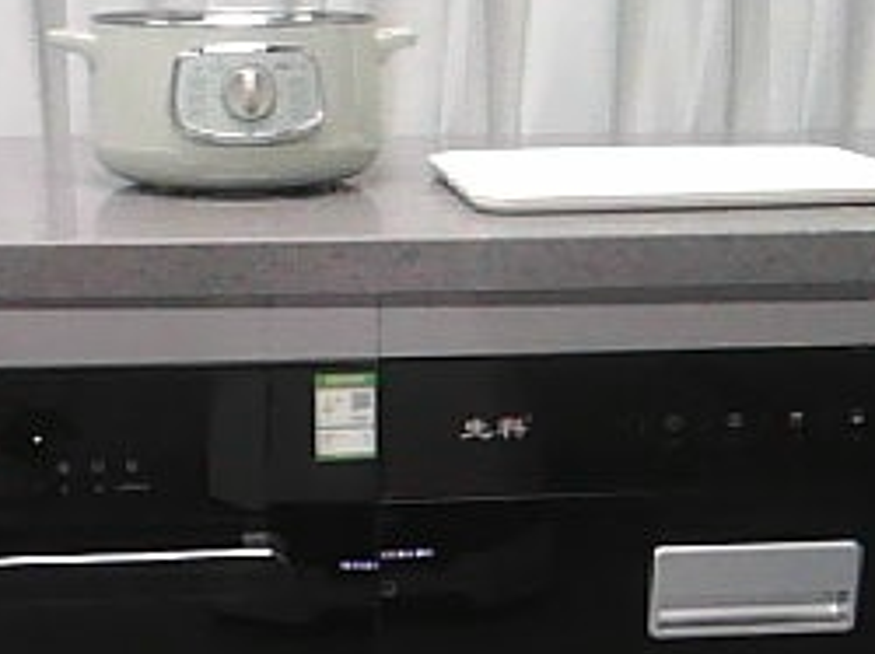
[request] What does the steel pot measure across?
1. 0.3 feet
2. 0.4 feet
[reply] 2. 0.4 feet
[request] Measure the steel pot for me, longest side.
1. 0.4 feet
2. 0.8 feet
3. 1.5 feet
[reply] 2. 0.8 feet
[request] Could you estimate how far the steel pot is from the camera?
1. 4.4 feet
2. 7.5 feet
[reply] 1. 4.4 feet
